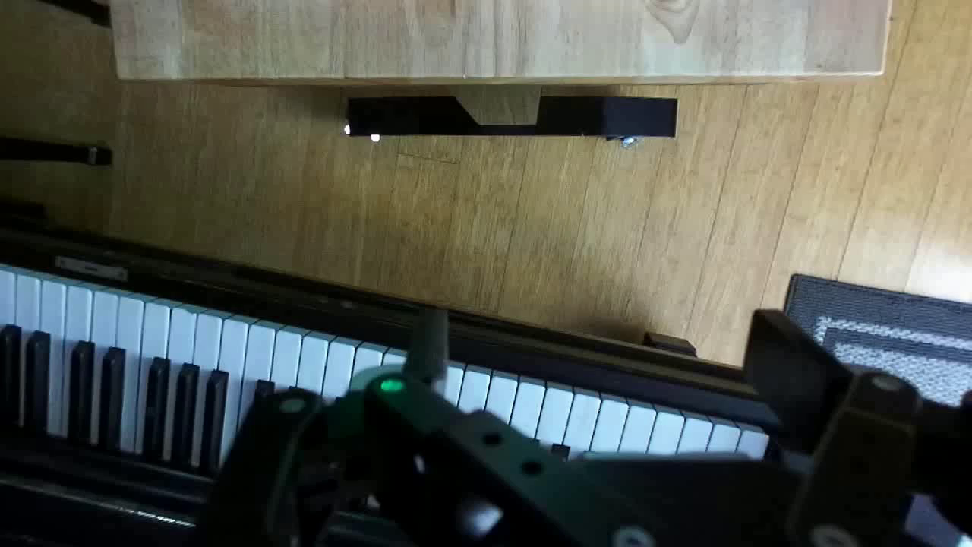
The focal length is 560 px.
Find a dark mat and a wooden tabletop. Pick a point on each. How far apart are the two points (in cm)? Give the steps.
Dark mat: at (896, 333), depth ≈ 117.9 cm
Wooden tabletop: at (493, 41), depth ≈ 43.9 cm
Gap across the image ≈ 91.2 cm
Depth gap = 117.9 - 43.9 = 74.0 cm
Total distance = sqrt(gap across the image^2 + depth gap^2) = sqrt(91.2^2 + 74.0^2) = 117.4 cm
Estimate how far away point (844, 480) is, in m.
0.082
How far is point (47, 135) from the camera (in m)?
1.289
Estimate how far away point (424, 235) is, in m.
1.272
